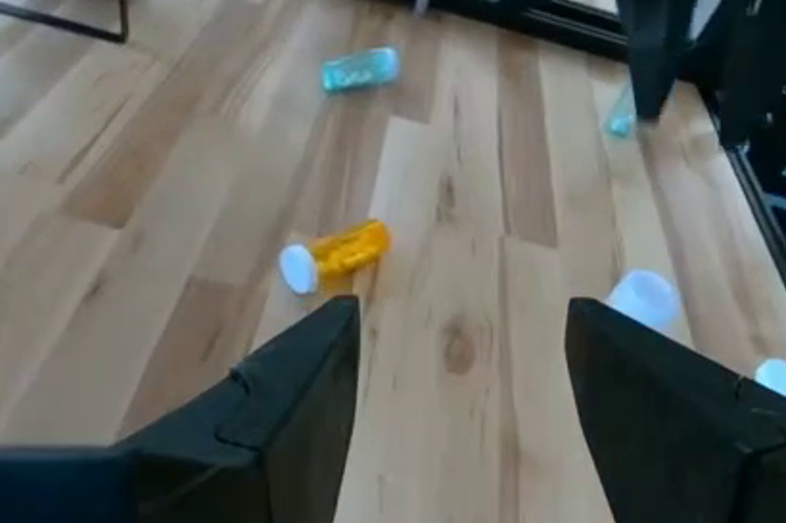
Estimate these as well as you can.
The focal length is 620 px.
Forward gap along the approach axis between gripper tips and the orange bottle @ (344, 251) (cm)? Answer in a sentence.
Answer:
I'd say 23.2 cm.
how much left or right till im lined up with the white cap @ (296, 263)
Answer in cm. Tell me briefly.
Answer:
Probably 7.8 cm left.
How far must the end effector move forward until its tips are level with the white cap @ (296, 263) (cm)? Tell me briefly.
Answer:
Close to 21.5 cm.
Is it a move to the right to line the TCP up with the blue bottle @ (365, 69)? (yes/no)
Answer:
no
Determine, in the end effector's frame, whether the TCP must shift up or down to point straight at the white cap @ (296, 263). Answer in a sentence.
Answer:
Shift down.
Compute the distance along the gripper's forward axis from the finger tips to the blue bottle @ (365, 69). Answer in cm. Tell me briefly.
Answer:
Looks like 41.2 cm.
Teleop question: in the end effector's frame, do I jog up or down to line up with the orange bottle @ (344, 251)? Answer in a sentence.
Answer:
Go down.
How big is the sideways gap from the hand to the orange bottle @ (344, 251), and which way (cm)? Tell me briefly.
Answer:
Estimate: 5.4 cm left.
